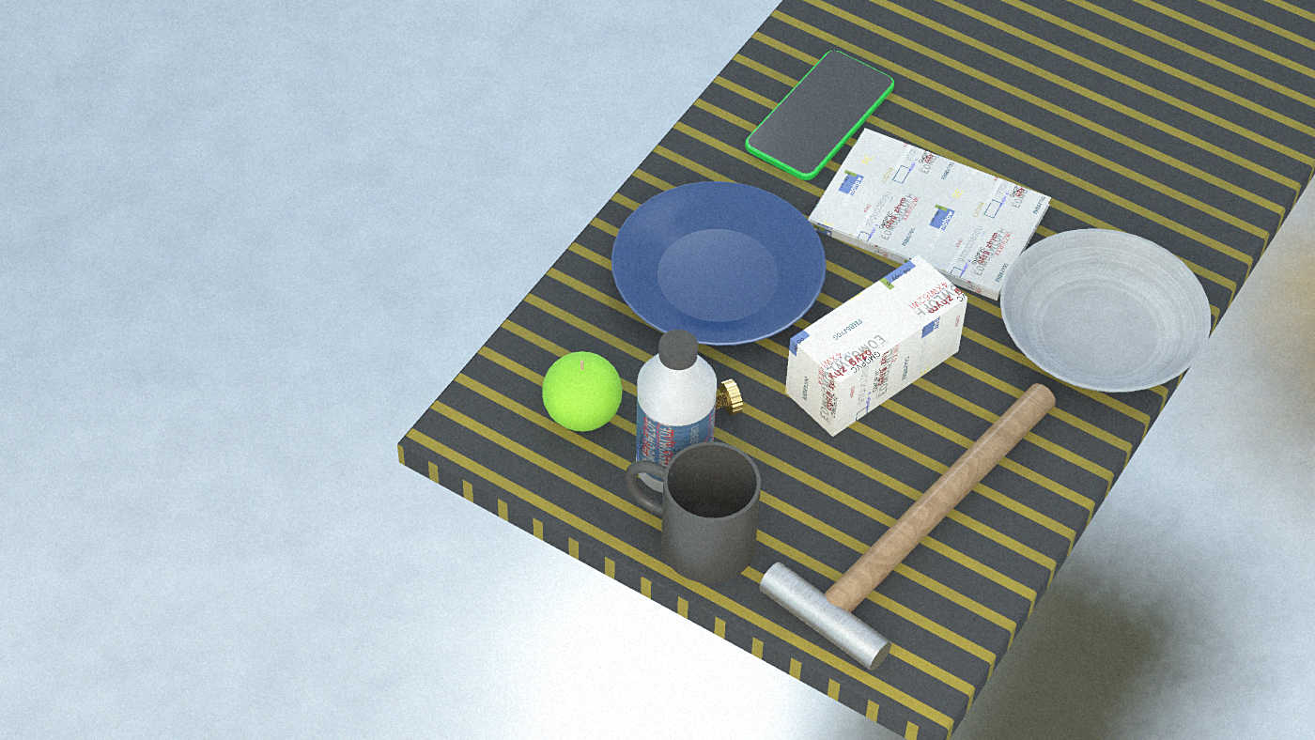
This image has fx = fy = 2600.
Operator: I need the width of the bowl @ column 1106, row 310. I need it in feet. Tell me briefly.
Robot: Around 0.6 feet, I'd say.
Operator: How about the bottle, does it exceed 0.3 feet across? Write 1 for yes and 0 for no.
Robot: 0
